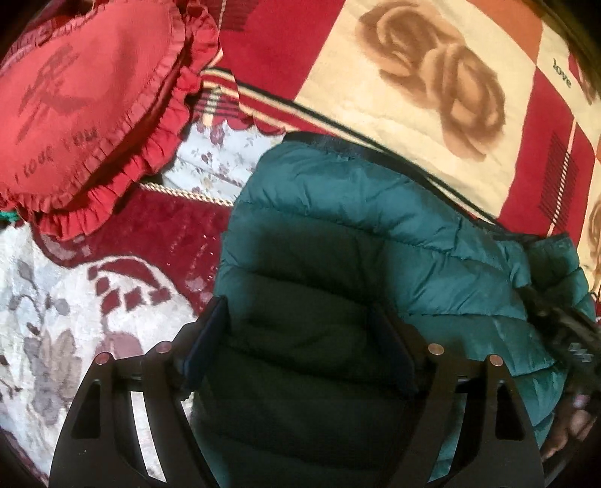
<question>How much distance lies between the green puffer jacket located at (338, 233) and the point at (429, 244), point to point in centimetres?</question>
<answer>5.3</answer>
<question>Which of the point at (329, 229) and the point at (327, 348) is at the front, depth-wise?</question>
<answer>point at (327, 348)</answer>
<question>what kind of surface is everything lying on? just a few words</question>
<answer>patterned blankets with flowers</answer>
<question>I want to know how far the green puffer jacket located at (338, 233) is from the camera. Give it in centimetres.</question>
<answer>11.5</answer>
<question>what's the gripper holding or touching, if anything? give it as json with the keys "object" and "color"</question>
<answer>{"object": "quilted puffer garment", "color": "dark green"}</answer>
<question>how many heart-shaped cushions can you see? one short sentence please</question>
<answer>there is one heart-shaped cushion.</answer>
